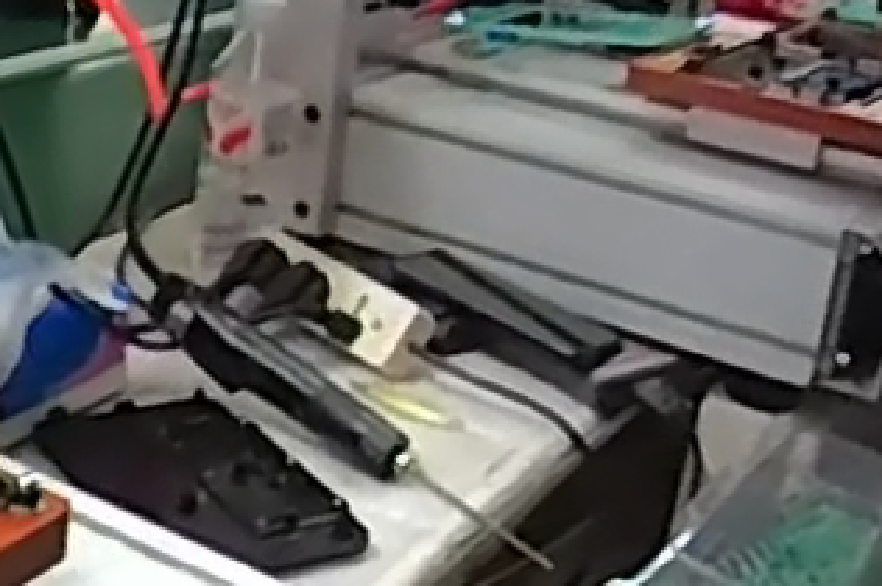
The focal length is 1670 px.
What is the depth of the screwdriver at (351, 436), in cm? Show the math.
Opposite edges: (149, 297), (545, 560)
Physical size across the line of sight ≈ 30.0 cm
Size in the image = √((545 - 149)² + (560 - 297)²) = 475 px
Distance = focal length · physical size / size in the image = 1670 · 30.0 / 475 = 105.5 cm
